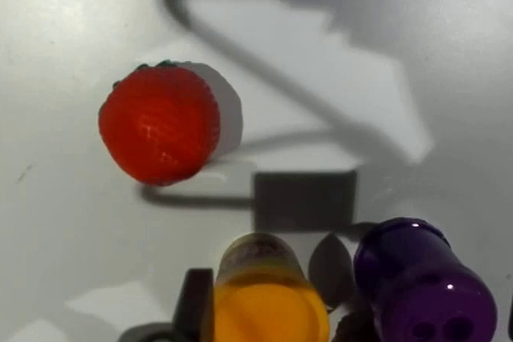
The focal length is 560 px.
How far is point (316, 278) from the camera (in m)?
0.27
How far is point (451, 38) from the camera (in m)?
0.23
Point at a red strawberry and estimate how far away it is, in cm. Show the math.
Location: (160, 125)
Edge pixels: (113, 160), (210, 89)
Apparent size = √((210 − 113)² + (160 − 89)²) = 120 px
Actual size ≈ 4.6 cm
Depth = focal length × actual size / apparent size = 560 × 4.6 / 120 = 21.5 cm
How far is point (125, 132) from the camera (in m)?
0.20
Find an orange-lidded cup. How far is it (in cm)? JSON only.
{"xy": [269, 327], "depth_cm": 21.1}
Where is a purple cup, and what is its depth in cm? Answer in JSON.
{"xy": [431, 308], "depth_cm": 21.1}
